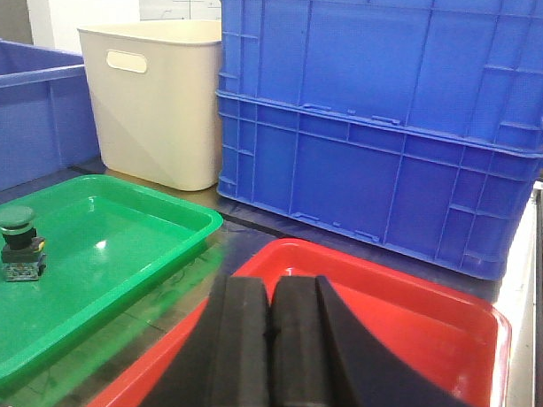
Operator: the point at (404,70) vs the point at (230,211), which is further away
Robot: point at (230,211)
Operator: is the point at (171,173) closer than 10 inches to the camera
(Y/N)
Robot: N
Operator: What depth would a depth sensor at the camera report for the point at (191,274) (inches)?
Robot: 20.2
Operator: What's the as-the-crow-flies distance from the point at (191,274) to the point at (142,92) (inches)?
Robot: 11.6
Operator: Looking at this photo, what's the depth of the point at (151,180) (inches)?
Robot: 28.2
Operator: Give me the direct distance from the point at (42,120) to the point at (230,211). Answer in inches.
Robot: 13.1
